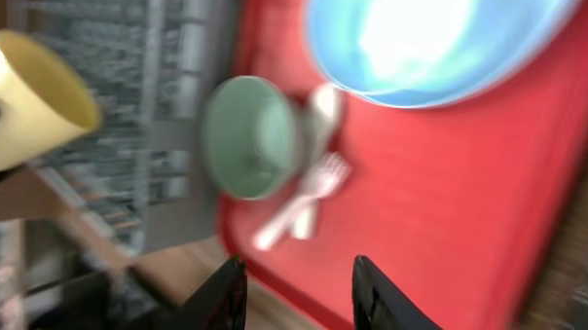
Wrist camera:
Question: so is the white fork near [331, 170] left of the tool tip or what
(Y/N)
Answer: N

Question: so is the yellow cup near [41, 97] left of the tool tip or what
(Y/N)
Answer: Y

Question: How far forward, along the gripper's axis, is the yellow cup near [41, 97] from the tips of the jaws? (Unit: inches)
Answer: 5 in

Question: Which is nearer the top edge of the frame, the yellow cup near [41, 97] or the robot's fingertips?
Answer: the yellow cup near [41, 97]

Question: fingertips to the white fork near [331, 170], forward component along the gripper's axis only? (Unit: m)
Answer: 0.19 m

